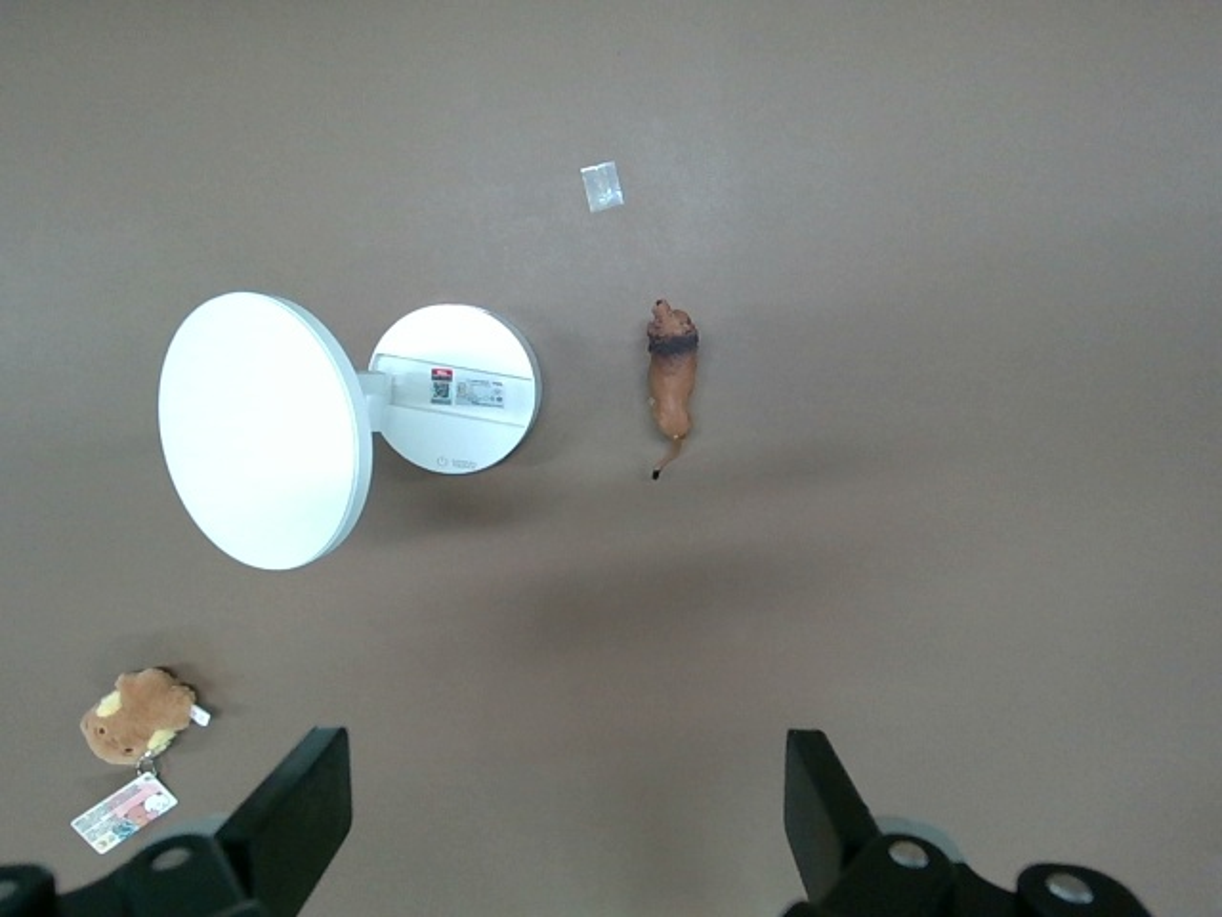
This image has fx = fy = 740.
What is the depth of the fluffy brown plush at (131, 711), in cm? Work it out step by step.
Real size ≈ 5.7 cm
Opposite edges: (112, 693), (167, 743)
Size in the image = √((167 − 112)² + (743 − 693)²) = 74 px
Depth = focal length × real size / size in the image = 740 × 5.7 / 74 = 57.0 cm
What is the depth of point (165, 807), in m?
0.611
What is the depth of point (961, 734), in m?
0.589
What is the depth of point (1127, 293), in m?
0.523
